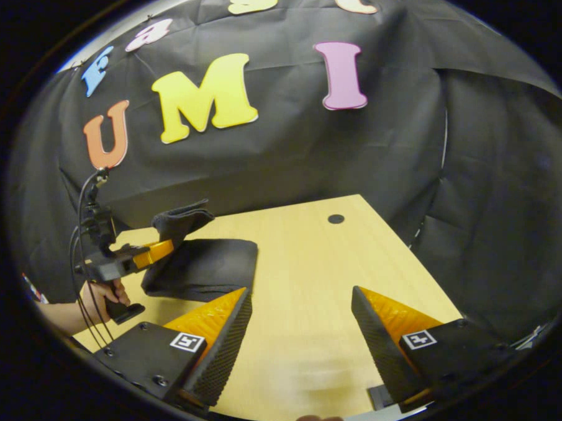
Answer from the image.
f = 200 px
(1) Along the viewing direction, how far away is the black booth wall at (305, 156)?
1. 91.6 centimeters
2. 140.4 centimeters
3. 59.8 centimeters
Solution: 3
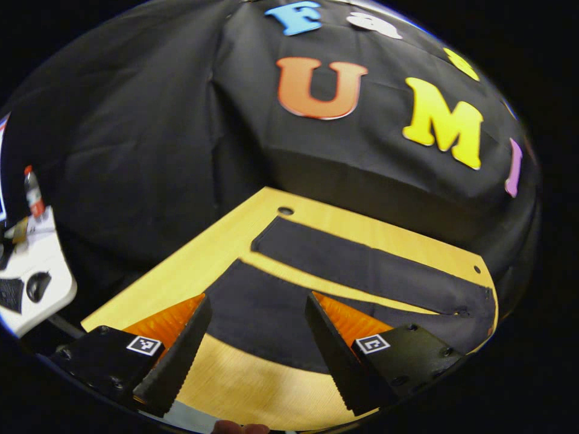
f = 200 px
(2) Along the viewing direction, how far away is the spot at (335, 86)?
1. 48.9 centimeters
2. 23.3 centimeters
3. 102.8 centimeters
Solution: 1
